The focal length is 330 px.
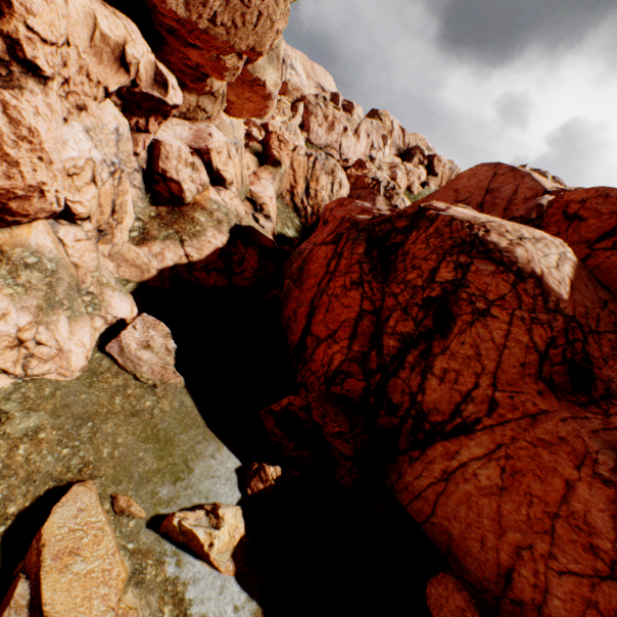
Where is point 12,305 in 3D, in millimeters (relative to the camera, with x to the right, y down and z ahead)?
(-9304, -83, 10063)

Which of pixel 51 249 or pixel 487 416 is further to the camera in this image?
pixel 487 416

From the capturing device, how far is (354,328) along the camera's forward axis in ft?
52.2

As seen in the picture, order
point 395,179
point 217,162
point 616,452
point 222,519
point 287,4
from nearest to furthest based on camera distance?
point 222,519, point 616,452, point 287,4, point 217,162, point 395,179

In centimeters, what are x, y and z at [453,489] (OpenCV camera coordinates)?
(572, 719, 1303)

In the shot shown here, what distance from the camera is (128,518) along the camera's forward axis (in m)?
9.14

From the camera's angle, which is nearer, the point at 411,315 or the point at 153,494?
the point at 153,494

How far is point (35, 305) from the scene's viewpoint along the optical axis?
10.6 metres

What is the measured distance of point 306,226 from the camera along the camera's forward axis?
37.8 m

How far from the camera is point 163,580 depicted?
8474mm

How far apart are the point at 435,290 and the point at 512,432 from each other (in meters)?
6.17

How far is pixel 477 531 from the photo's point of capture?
480 inches

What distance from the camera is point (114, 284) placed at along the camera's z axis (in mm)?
14740

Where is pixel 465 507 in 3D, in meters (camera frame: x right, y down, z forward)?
(6.01, 7.63, 12.63)

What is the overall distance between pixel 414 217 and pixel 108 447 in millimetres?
16737

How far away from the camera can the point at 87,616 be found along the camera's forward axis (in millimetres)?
6950

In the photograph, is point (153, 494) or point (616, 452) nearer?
point (153, 494)

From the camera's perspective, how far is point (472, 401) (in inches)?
530

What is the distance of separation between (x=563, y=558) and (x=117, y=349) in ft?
57.2

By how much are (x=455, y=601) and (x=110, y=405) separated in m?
12.6

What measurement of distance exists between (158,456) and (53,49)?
41.2ft

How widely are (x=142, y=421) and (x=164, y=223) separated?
13.9m

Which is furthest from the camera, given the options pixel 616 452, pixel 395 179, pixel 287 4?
pixel 395 179
